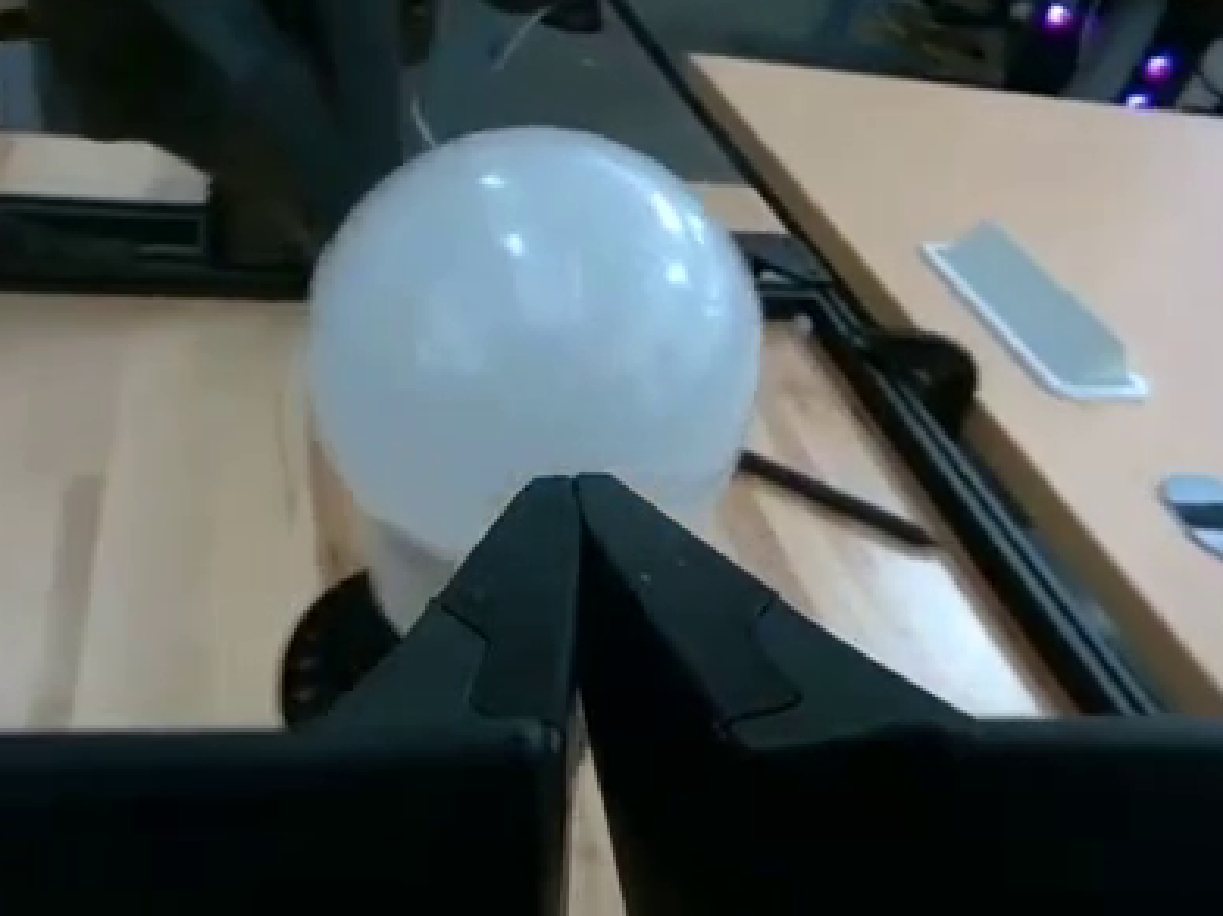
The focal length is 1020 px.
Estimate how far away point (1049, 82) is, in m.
2.995
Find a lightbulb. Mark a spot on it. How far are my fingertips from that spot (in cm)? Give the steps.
Where the fingertips would meet: at (597, 518), depth ≈ 10.9 cm
Lightbulb: at (536, 307), depth ≈ 11.4 cm
Forward = object depth - fingertip depth = 11.4 - 10.9 = 0.5 cm
Right of the fingertips ≈ -0.6 cm
Down from the fingertips ≈ -2.3 cm
Distance = √(forward² + right² + down²) = √(0.5² + (-0.6)² + (-2.3)²) = 2.4 cm
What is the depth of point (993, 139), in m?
0.984
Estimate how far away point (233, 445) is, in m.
0.484
